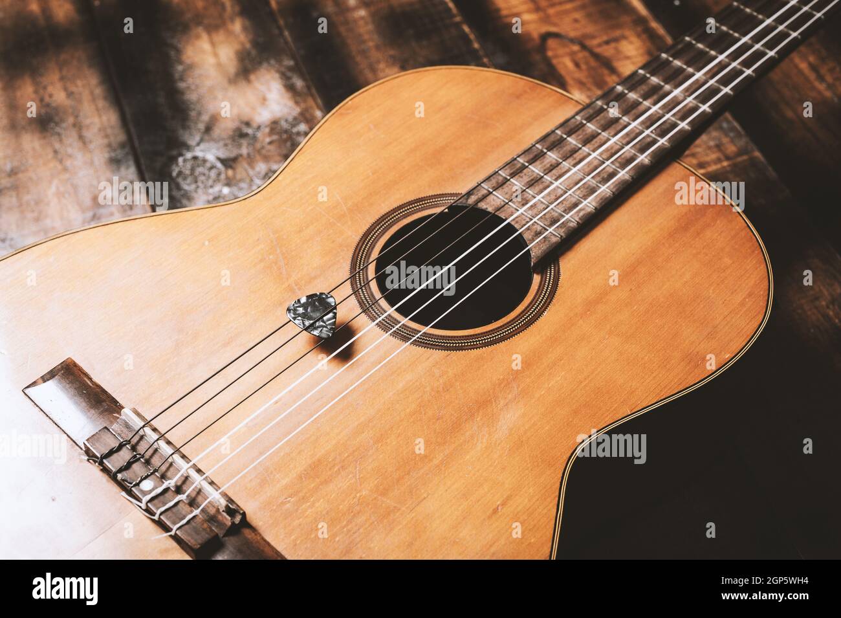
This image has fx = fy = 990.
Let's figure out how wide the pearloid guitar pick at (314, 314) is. Approximately 2.4 centimeters.
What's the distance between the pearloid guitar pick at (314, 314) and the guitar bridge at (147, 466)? Approximately 10.9 centimeters.
